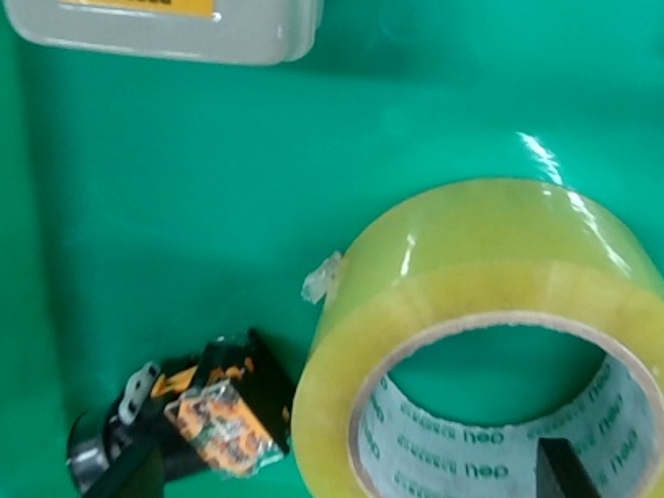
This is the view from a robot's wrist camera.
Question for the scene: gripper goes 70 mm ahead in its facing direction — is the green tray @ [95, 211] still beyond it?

nope

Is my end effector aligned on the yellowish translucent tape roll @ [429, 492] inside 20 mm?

nope

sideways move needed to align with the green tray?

left 81 mm

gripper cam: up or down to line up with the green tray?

up

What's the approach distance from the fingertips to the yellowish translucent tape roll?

approximately 24 mm

